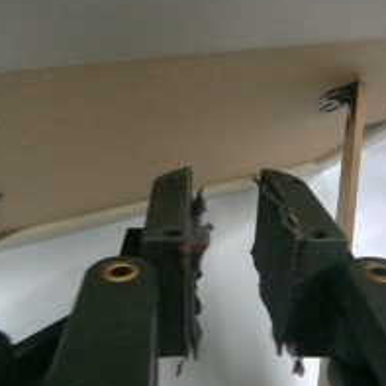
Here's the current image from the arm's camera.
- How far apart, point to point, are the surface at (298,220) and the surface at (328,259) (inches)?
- About 0.4 in.
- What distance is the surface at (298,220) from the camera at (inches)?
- About 3.3 in.
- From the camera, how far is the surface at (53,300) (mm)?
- About 216 mm.
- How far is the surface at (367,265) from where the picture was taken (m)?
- About 0.073 m.
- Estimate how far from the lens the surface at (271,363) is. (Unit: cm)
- About 22.0 cm.
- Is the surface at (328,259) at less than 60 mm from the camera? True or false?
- False.
